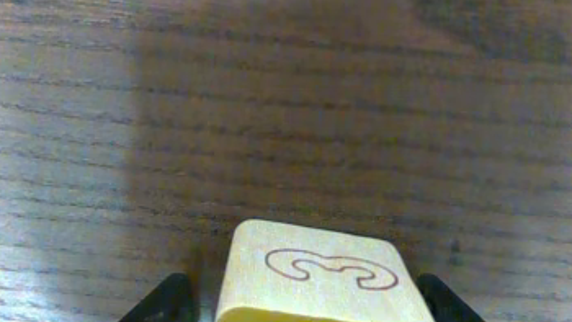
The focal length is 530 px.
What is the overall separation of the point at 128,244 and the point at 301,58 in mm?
45

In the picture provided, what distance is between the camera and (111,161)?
93 mm

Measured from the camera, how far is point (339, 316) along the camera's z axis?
70 millimetres

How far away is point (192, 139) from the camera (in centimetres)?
9.2

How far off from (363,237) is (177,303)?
3.4 centimetres

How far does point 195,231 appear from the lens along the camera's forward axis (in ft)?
0.316

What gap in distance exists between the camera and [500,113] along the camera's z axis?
0.300 feet

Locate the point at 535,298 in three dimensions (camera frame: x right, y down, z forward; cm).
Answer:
(4.7, 2.6, 10.0)

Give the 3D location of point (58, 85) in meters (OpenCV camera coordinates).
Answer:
(-0.039, -0.013, 0.090)

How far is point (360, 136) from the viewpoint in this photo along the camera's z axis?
0.092 metres

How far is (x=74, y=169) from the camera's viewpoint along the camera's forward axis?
9.3 cm

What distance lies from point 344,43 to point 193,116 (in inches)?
1.12

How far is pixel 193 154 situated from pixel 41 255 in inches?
1.31

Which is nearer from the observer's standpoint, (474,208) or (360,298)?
(360,298)

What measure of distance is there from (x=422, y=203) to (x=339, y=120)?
21 mm

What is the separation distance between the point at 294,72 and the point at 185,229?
34mm

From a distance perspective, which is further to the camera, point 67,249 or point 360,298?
point 67,249

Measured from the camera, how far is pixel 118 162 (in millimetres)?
93

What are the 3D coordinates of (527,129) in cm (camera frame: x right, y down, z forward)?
(4.2, -0.6, 9.2)

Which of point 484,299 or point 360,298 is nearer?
point 360,298

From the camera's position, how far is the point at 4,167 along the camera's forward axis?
93mm
